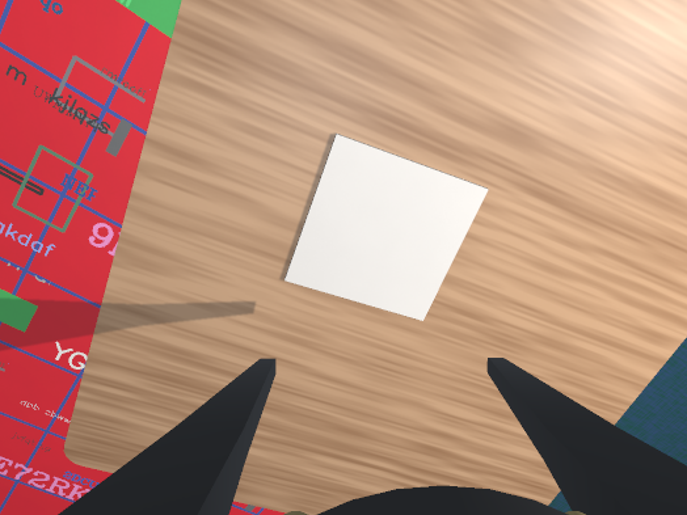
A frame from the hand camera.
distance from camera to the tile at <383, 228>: 0.228 metres
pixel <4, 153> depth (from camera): 0.206 metres
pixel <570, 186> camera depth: 0.228 metres
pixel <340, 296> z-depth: 0.242 metres
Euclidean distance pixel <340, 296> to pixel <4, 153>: 0.164 metres
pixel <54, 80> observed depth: 0.195 metres
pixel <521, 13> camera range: 0.194 metres
